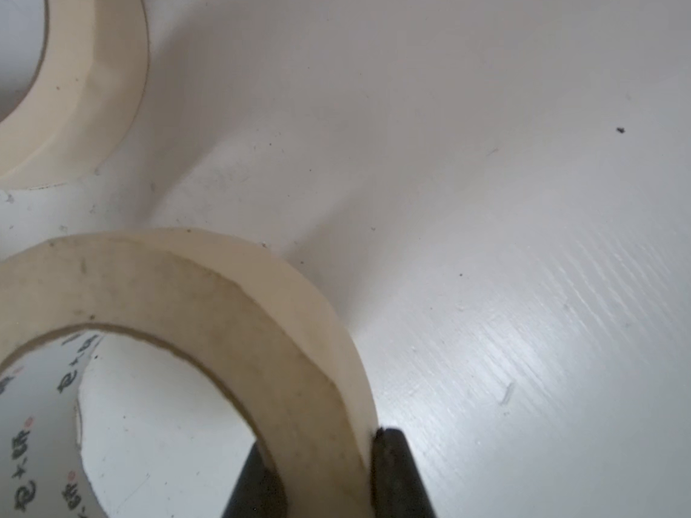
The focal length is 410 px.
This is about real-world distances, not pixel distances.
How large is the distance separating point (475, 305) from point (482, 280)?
0.41 inches

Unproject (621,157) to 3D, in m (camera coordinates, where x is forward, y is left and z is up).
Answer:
(0.175, -0.112, 0.039)

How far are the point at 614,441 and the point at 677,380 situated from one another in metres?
0.04

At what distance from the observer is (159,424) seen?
0.19 meters

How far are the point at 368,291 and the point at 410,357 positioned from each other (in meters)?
0.03

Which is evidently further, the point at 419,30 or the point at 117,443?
the point at 117,443

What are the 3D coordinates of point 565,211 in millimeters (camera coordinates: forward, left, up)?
(177, -91, 19)

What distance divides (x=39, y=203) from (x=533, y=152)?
0.22m

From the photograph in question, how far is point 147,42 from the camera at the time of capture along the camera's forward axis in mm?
169

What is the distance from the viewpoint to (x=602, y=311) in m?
0.18

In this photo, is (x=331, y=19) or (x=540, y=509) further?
(x=540, y=509)

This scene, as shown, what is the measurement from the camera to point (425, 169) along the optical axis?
17.5 cm

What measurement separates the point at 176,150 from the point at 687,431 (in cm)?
24.5

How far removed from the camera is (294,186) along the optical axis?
17.7cm

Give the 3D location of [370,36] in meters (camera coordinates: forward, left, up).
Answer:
(0.170, -0.010, 0.089)

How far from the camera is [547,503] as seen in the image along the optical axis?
7.47 inches

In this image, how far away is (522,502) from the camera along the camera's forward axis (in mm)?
190

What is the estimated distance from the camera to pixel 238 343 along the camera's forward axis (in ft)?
0.25

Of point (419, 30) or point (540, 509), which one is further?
point (540, 509)

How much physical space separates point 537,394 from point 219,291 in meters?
0.16

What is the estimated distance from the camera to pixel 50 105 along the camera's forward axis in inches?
5.50
